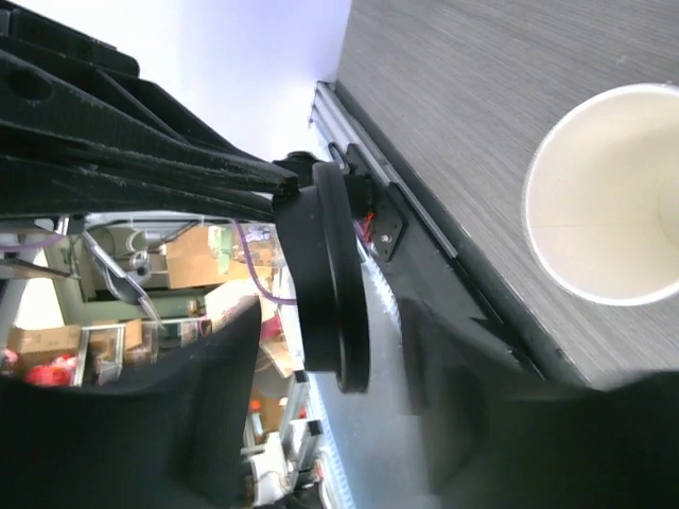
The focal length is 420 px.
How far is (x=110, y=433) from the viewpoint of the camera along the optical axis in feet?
0.176

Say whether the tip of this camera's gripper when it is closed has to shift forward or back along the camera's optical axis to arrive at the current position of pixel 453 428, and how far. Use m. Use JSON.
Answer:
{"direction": "back", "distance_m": 0.060}

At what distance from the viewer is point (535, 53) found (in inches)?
12.30

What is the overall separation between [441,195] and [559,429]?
1.299 feet

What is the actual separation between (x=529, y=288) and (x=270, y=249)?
72.4cm

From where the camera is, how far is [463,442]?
83 mm

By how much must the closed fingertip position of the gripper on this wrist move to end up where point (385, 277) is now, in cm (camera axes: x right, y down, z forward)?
(6.0, 1.2, 38.9)

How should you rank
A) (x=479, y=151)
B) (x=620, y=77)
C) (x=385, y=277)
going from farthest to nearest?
(x=385, y=277) → (x=479, y=151) → (x=620, y=77)

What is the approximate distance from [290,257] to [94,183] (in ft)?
0.204

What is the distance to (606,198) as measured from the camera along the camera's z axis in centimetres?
21.7

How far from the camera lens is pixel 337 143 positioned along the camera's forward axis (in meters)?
0.682

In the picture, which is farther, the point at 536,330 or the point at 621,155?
the point at 536,330

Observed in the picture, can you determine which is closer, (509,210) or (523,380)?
(523,380)

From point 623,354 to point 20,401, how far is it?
0.304m

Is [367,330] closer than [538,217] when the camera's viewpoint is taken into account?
Yes

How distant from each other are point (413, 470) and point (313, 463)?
439mm

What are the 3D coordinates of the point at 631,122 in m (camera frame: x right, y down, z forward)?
(0.128, -0.058, 0.180)

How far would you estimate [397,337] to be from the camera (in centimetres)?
51.6

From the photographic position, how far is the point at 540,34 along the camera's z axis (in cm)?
30.8

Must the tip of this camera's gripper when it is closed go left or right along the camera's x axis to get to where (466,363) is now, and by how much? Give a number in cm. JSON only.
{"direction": "right", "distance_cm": 2.9}

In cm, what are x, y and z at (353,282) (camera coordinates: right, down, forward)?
(0.4, 0.8, 12.3)

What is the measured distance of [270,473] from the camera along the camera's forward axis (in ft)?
3.154

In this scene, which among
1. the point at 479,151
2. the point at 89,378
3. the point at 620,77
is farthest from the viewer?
the point at 89,378

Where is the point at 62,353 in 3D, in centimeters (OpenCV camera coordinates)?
(-275.0, 98.1, 405.1)

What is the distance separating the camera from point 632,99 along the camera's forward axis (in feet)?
0.530

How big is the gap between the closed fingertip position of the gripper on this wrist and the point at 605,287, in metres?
0.120

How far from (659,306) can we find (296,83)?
2.207ft
